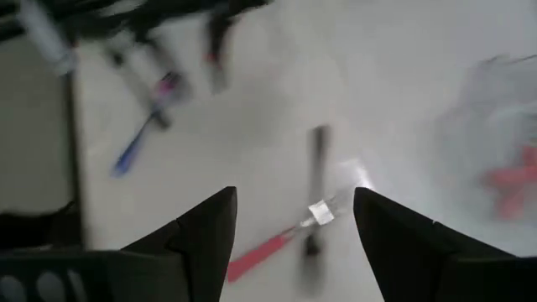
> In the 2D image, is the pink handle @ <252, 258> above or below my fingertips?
below
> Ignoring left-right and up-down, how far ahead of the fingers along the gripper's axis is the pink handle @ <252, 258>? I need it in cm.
16.8
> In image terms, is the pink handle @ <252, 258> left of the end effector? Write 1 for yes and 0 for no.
1
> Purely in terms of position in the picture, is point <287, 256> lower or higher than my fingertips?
lower
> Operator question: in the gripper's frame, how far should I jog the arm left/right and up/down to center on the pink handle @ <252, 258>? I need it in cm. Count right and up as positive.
(-3.4, -18.1)
